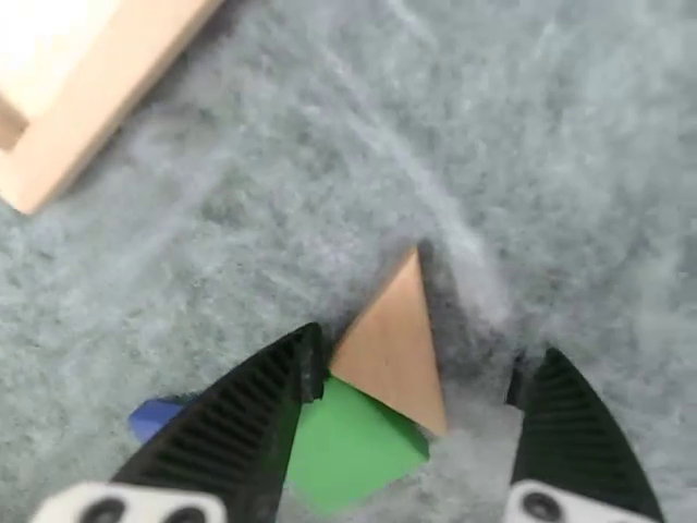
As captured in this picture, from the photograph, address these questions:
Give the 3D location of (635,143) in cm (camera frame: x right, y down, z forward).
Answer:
(5.3, -2.3, 9.4)

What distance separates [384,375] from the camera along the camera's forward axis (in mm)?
116

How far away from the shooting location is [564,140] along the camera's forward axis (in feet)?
0.312

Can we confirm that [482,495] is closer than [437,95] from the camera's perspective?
No

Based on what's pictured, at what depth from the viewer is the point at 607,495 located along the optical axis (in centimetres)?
7.8

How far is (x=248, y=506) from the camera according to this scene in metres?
0.078

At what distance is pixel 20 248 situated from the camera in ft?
0.386

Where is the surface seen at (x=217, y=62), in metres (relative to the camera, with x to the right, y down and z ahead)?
(-0.027, -0.038, 0.094)

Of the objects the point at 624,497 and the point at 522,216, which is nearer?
the point at 624,497

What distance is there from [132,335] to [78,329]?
1.4cm

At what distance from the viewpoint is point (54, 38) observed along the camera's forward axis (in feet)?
0.303

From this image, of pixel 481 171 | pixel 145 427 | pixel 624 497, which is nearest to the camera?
pixel 624 497

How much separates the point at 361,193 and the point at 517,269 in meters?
0.039

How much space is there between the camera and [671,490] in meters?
0.138

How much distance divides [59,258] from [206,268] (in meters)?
0.036

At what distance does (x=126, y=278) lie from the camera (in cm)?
11.9

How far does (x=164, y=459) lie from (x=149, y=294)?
0.049 meters
